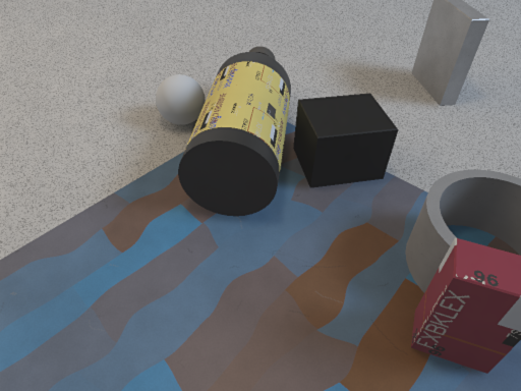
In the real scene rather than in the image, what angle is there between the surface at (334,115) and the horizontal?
approximately 0 deg

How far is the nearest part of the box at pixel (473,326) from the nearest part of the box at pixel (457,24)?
approximately 256 millimetres

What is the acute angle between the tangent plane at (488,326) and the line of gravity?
approximately 0 deg

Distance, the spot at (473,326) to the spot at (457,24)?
approximately 301 millimetres

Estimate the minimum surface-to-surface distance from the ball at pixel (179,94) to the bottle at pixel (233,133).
approximately 10 millimetres

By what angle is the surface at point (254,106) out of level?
approximately 21 deg

